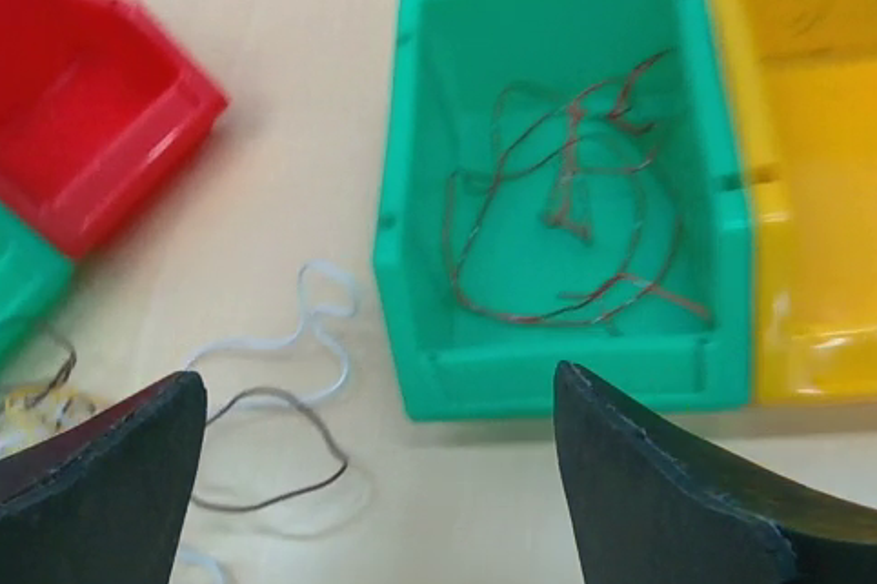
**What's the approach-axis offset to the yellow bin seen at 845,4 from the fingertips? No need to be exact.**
196mm

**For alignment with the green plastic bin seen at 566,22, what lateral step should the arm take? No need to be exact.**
77mm right

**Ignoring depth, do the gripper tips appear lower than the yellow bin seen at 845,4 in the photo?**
Yes

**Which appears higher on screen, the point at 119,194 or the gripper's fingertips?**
The point at 119,194

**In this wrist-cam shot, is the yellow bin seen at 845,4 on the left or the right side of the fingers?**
Right

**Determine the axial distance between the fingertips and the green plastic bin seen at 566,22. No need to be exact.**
204mm

